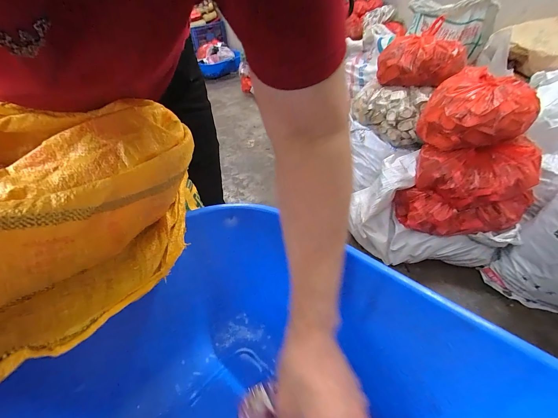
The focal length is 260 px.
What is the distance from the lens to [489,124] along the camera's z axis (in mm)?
766

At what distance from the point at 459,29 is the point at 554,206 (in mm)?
798

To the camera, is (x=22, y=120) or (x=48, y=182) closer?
(x=48, y=182)

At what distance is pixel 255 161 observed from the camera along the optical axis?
5.194ft

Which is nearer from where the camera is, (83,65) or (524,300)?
(83,65)

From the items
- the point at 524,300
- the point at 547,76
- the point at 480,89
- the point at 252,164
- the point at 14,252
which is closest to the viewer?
the point at 14,252

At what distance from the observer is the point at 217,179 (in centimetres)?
56.6

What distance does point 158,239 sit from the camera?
0.966 ft

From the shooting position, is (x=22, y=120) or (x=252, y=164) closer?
(x=22, y=120)

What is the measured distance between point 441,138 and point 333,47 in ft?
2.654

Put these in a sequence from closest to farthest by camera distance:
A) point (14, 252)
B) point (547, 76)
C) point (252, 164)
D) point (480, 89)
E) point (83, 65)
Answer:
point (14, 252) < point (83, 65) < point (480, 89) < point (547, 76) < point (252, 164)

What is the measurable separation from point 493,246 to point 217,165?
37.16 inches

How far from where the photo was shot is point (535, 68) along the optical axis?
1112 mm

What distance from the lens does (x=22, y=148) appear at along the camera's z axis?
0.359m

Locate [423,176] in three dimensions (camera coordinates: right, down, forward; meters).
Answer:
(0.497, -0.113, 0.908)

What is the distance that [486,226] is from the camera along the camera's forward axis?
86.8 centimetres

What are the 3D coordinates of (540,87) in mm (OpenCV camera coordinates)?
(1039, -482, 1045)

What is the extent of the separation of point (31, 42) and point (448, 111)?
921 mm

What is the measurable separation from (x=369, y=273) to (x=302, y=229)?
88mm

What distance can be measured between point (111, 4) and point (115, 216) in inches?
6.23

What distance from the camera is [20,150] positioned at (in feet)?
1.176

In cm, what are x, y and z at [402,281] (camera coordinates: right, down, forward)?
(11.7, 6.9, 25.0)

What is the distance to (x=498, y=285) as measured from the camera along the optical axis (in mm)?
925
